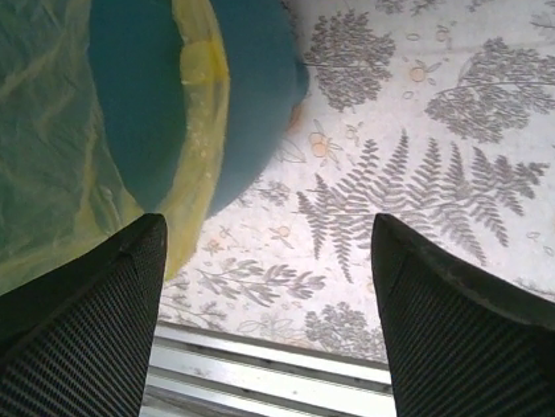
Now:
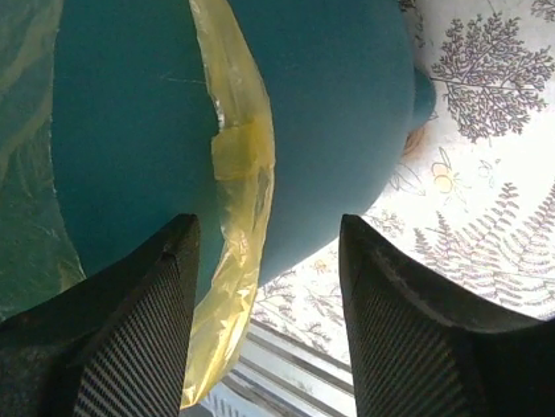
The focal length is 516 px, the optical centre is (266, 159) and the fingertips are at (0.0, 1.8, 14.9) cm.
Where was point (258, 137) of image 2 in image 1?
[214, 54]
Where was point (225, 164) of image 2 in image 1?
[190, 71]
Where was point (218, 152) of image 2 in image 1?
[185, 61]
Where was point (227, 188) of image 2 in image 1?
[192, 93]
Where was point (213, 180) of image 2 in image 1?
[180, 90]
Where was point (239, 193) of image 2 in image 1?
[202, 94]
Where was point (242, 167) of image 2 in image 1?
[204, 74]
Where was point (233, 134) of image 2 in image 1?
[196, 47]
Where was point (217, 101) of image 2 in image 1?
[182, 25]
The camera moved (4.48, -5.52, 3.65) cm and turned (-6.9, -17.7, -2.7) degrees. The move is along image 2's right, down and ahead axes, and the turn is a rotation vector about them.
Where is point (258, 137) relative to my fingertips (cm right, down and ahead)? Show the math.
Same point in image 1: (214, 54)
Lens distortion: small
With the camera's turn undone = (214, 54) rotated by (6.9, 17.7, 2.7) degrees = (383, -14)
Parallax in y = -14 − 137 = -151 px
Pixels from centre = -14 − 159 = -173 px
Depth = (focal length × move down − pixels from centre × move ahead) ÷ parallax = (516 × (-5.52) − (-173) × 3.65) ÷ (-151) = (-2848.32 − (-631.45)) ÷ (-151) = -2216.87 ÷ (-151) = 14.7 cm
Right of the camera = (x − centre x) × depth ÷ focal length = (258 − 266) × 14.7 ÷ 516 = -0.2 cm
Down from the camera = (y − centre y) × depth ÷ focal length = (137 − 159) × 14.7 ÷ 516 = -0.6 cm
From the fingertips = (right, down, depth) − fingertips = (-0.2, -0.6, 14.7) − (0.0, 1.8, 14.9) = (-0.2, -2.4, -0.2) cm
If I closed now, would that point be between the fingertips? no
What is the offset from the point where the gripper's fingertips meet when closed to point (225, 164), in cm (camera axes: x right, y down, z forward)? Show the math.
Same point in image 1: (190, 71)
Lens distortion: small
With the camera's turn undone = (190, 71) rotated by (6.9, 17.7, 2.7) degrees = (357, 5)
Parallax in y = 5 − 164 = -159 px
Pixels from centre = 5 − 159 = -154 px
Depth = (focal length × move down − pixels from centre × move ahead) ÷ parallax = (516 × (-5.52) − (-154) × 3.65) ÷ (-159) = (-2848.32 − (-562.1)) ÷ (-159) = -2286.22 ÷ (-159) = 14.4 cm
Right of the camera = (x − centre x) × depth ÷ focal length = (225 − 266) × 14.4 ÷ 516 = -1.1 cm
Down from the camera = (y − centre y) × depth ÷ focal length = (164 − 159) × 14.4 ÷ 516 = 0.1 cm
From the fingertips = (right, down, depth) − fingertips = (-1.1, 0.1, 14.4) − (0.0, 1.8, 14.9) = (-1.1, -1.7, -0.5) cm
If I closed now, would that point be between the fingertips? maybe
